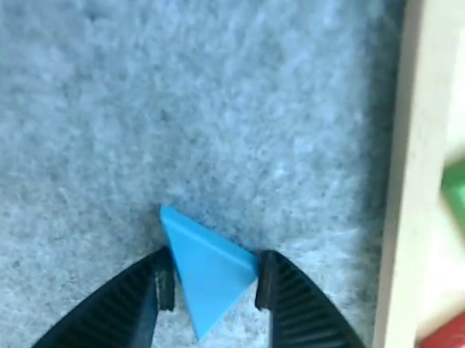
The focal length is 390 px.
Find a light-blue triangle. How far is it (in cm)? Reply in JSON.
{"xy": [204, 266], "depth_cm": 11.1}
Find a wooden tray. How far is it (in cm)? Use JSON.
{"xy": [398, 197], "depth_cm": 10.0}
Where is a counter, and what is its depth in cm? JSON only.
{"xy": [46, 111], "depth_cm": 10.1}
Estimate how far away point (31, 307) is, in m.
0.13
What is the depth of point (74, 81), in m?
0.10
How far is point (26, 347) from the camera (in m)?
0.14
